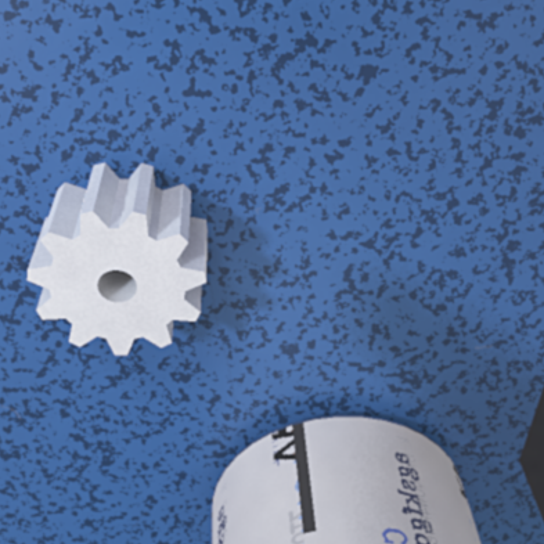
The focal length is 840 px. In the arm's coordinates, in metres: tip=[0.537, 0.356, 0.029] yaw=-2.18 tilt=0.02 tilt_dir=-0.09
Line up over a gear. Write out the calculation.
Gear: pixel (123, 241)
Going straight down, the gripper lands at: (245, 129)
Offset right in the image ≈ -0.025 m
Offset up in the image ≈ -0.016 m
Image right, in the arm's axes = (cos(yaw), sin(yaw)) = (cos(-2.18), sin(-2.18)) = (-0.572, -0.820)
Image up, in the arm's axes = (-sin(yaw), cos(yaw)) = (0.820, -0.572)
Move = offset right × image right + offset up × image up = -0.025 × (-0.572, -0.820) + (-0.016) × (0.820, -0.572) = (0.001, 0.030) m
Goal = tip + move = (0.537, 0.356) + (0.001, 0.030) = (0.538, 0.386) m
Length of the move = √(0.001² + 0.030²) = 0.030 m
Lined up already (within 0.02 m)? 0.030 ≥ 0.02, so no
